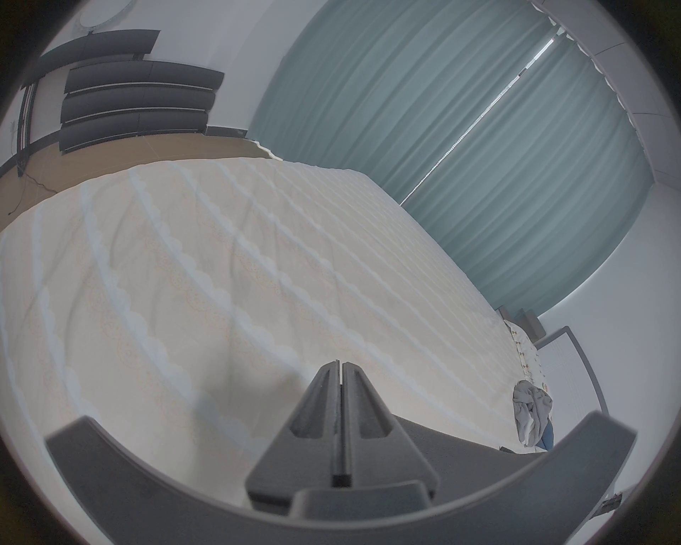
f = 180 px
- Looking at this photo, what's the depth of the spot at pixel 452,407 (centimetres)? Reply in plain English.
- The spot at pixel 452,407 has a depth from the camera of 24.3 centimetres.
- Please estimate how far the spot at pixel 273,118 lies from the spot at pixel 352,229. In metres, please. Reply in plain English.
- The estimated distance from the spot at pixel 352,229 to the spot at pixel 273,118 is 1.776 metres.
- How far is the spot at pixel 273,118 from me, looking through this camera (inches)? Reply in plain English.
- Seen from the camera, the spot at pixel 273,118 lies at a depth of 53.6 inches.
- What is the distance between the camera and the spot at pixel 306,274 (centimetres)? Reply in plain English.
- The distance from the camera to the spot at pixel 306,274 is 24.9 centimetres.
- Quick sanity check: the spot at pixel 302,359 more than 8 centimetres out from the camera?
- yes
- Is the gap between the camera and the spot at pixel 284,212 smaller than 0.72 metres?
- yes
